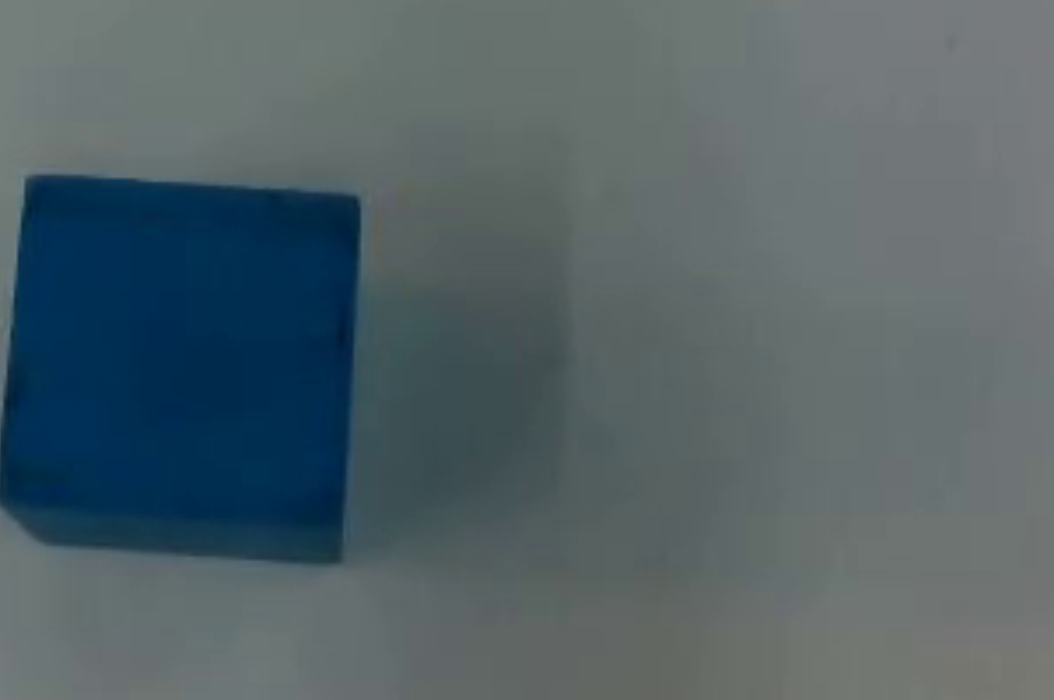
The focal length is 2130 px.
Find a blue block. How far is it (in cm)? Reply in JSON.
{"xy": [176, 414], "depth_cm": 30.5}
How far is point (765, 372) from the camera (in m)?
0.353
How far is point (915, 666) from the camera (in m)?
0.342
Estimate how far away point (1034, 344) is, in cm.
35.2
